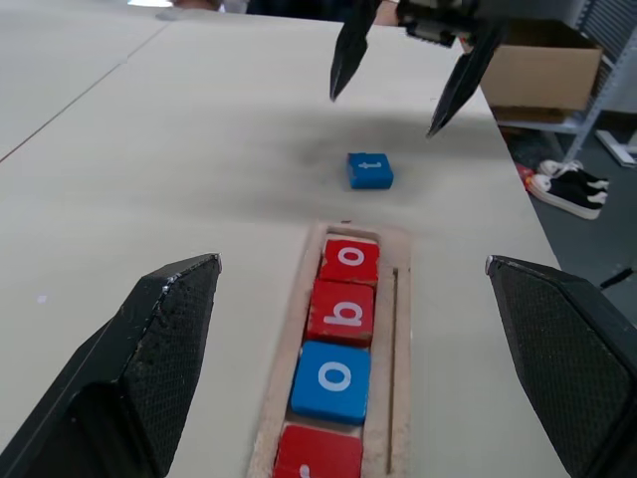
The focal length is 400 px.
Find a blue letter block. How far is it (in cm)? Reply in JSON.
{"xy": [330, 390], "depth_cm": 16.6}
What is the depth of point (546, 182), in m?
1.35
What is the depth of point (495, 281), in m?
0.10
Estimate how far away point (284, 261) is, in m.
0.23
